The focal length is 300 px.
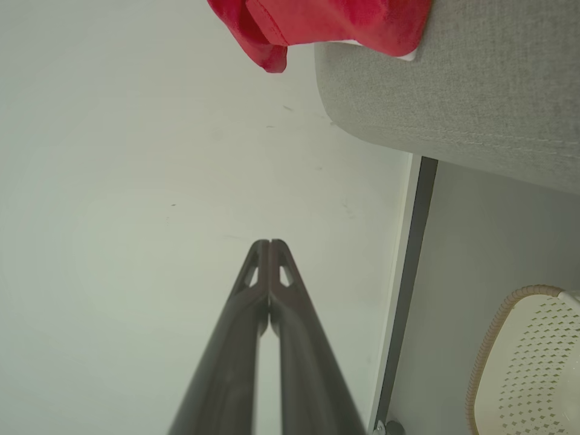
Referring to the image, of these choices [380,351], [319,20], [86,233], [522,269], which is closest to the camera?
[319,20]

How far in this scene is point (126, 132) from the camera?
56.2 cm

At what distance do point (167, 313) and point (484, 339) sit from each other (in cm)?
66.5

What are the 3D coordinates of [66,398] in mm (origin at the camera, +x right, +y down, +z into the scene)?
(-634, 511, 759)

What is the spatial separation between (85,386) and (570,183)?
1051mm

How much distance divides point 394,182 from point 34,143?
0.726 metres

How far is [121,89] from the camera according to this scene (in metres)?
0.535

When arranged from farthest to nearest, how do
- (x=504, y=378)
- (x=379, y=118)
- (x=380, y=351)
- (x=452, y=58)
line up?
(x=380, y=351) > (x=504, y=378) > (x=379, y=118) > (x=452, y=58)

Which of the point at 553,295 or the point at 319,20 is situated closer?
the point at 319,20

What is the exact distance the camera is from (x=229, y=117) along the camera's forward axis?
22.90 inches

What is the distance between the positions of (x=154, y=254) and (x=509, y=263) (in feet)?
2.334

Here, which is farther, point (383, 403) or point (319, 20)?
point (383, 403)

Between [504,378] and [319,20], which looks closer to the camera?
[319,20]

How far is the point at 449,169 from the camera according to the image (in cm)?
65.5

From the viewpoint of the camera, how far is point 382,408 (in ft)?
3.116

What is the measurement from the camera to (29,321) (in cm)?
65.5

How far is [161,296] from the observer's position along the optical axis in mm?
696

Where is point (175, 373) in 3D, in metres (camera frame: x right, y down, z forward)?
(-0.321, 0.440, 0.787)

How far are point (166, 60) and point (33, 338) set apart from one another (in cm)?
72.3

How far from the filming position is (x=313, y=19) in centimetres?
22.8

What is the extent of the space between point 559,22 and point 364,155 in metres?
0.534

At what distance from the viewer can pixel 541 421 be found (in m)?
0.421

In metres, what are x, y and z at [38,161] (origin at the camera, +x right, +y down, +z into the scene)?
(-0.477, -0.107, 0.547)
